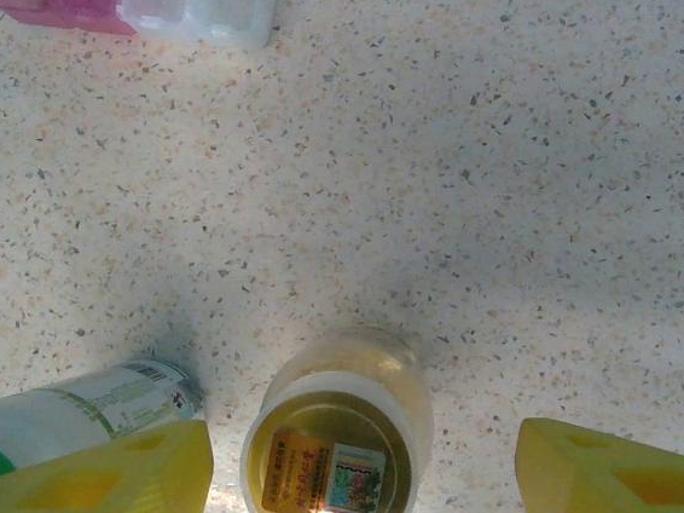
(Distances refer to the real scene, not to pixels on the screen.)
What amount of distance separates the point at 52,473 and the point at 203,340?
13.5 cm

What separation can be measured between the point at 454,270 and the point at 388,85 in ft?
0.27

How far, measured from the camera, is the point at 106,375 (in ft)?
0.55

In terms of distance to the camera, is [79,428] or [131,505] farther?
[79,428]

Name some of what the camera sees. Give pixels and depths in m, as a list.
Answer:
- box (149, 3): 0.193 m
- vial (336, 456): 0.101 m
- white bottle (77, 414): 0.136 m

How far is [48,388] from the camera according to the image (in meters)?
0.14

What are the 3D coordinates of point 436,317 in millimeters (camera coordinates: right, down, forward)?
(39, 25, 193)

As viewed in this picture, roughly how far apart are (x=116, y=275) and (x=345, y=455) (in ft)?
0.50

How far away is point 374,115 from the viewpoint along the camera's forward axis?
0.20 meters

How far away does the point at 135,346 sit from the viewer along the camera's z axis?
209mm

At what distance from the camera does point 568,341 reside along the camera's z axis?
18.6 cm

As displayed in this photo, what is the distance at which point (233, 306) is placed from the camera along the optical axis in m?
0.20

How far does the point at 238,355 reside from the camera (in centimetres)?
20.2

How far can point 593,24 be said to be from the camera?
0.19 meters

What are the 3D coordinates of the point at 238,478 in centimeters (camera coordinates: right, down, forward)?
(-4.4, 9.4, 19.8)

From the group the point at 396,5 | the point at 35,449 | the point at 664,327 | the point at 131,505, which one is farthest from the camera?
the point at 396,5

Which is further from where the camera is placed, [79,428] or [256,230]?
[256,230]

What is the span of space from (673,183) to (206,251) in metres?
0.20
